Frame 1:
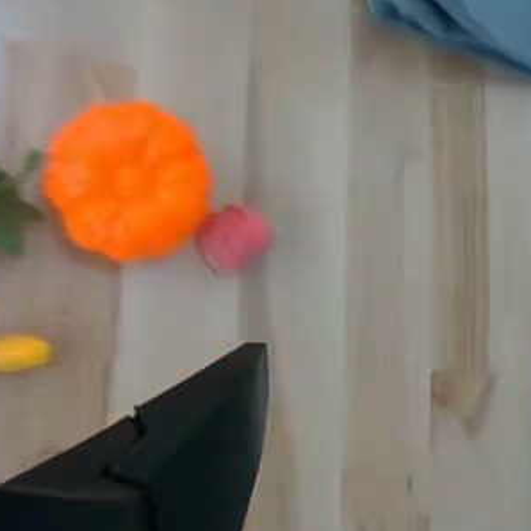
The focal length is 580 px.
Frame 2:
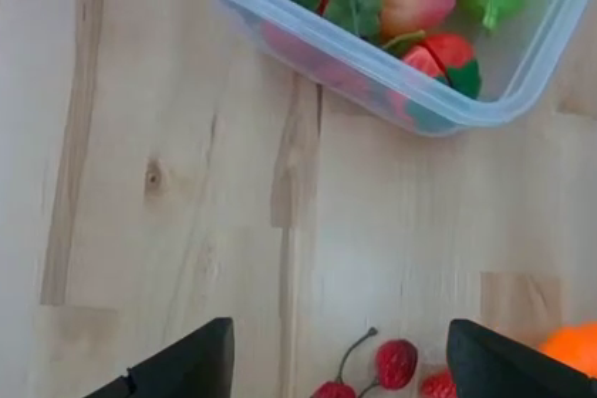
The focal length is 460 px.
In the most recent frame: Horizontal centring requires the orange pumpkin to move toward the left.
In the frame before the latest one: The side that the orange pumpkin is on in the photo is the left.
